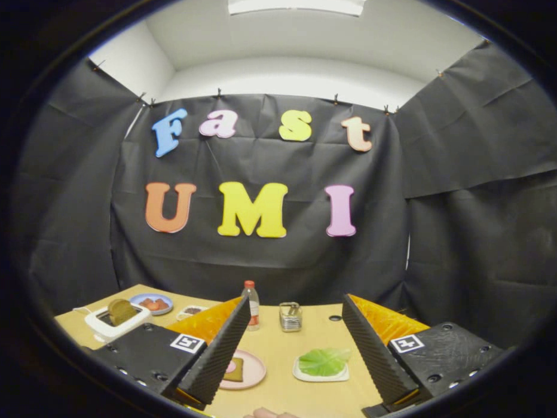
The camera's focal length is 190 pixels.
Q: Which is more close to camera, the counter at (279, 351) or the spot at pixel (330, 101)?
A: the counter at (279, 351)
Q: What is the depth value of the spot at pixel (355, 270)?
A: 957mm
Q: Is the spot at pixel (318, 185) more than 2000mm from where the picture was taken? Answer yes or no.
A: no
